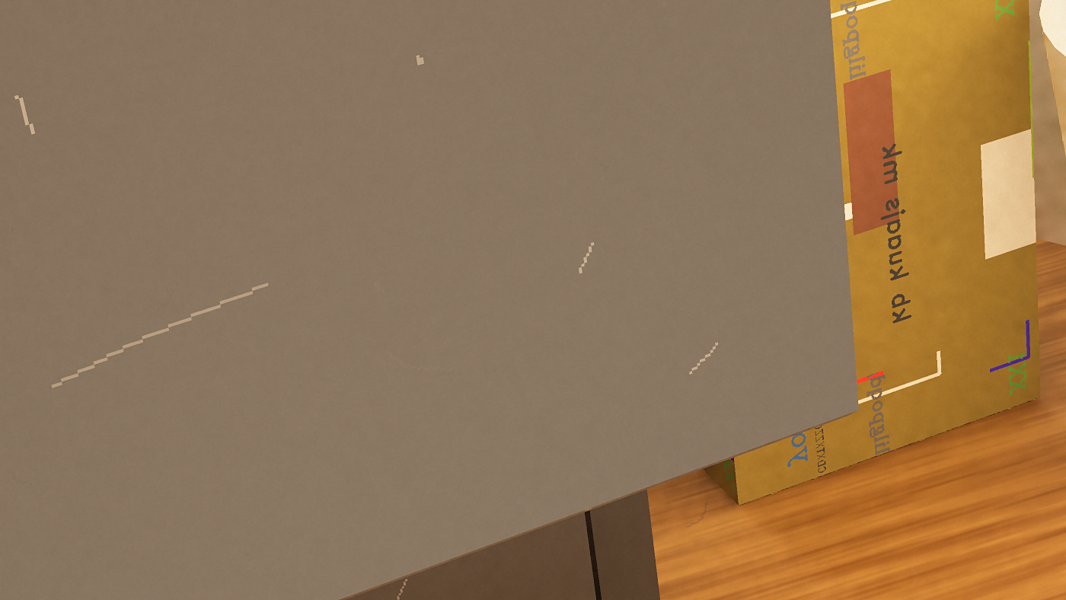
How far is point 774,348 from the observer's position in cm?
30.7

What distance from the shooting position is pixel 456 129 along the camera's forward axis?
0.277m

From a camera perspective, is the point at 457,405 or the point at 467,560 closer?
the point at 457,405

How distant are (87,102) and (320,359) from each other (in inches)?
1.63

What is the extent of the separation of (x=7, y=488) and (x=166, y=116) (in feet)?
0.143

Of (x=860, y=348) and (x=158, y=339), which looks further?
(x=860, y=348)

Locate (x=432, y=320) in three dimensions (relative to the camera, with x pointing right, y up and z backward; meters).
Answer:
(-0.011, -0.002, -0.285)

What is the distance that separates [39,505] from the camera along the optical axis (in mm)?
274

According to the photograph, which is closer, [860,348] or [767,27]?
[767,27]

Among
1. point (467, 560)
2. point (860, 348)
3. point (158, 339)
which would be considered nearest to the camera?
point (158, 339)

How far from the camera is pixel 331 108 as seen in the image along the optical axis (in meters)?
0.269

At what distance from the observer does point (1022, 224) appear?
1.665ft

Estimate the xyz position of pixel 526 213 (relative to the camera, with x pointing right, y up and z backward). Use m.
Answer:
(-0.001, 0.010, -0.285)

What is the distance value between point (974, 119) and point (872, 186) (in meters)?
0.024

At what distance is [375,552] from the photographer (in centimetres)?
29.5

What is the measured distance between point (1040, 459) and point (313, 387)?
0.261m

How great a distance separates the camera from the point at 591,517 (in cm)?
44.5

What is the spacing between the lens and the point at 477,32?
273 millimetres

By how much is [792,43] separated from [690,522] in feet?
0.746

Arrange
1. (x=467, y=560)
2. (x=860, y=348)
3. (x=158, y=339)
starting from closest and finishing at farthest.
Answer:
(x=158, y=339) < (x=467, y=560) < (x=860, y=348)

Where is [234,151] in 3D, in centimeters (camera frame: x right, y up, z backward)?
(-3.1, 1.5, -26.7)

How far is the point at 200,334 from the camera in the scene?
10.78 inches

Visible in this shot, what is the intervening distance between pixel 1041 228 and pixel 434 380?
1.062 feet
